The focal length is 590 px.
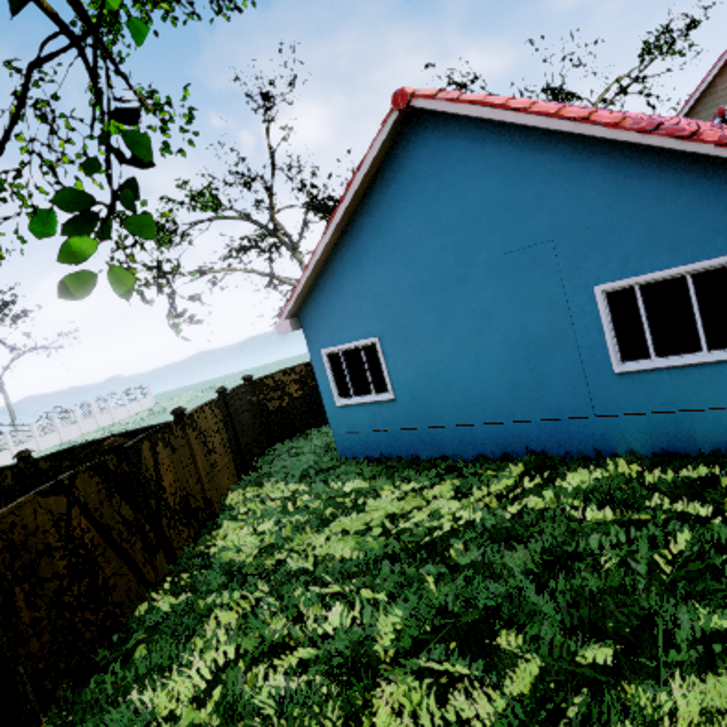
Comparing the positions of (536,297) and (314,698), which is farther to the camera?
(536,297)

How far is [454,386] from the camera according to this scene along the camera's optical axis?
456 inches

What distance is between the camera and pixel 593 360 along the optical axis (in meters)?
9.37

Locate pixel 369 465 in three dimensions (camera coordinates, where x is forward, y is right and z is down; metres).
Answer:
(13.16, 0.17, 2.28)

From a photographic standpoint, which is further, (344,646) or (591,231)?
(591,231)

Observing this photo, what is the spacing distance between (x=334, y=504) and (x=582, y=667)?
287 inches

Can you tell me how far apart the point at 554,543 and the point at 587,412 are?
3150 millimetres

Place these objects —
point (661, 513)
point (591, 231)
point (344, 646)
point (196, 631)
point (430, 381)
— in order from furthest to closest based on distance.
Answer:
point (430, 381) → point (591, 231) → point (196, 631) → point (661, 513) → point (344, 646)

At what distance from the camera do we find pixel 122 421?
179 feet

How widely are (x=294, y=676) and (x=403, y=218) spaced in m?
8.19

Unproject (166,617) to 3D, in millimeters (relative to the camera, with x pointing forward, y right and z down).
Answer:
(8587, -2781, 3620)

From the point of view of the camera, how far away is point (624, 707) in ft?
15.6

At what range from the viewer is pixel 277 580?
837 cm

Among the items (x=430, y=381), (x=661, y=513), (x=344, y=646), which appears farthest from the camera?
(x=430, y=381)

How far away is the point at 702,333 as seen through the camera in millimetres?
8102

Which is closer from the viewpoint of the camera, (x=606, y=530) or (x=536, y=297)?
(x=606, y=530)

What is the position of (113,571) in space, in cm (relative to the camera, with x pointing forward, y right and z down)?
(863, -354, 296)

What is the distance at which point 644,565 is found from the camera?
19.9 feet

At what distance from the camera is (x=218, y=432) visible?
48.6 feet

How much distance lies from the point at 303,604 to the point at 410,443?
583 centimetres

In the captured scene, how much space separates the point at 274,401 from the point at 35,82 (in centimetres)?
1284

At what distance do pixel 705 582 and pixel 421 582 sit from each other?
3.14 meters

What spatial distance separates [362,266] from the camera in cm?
1256
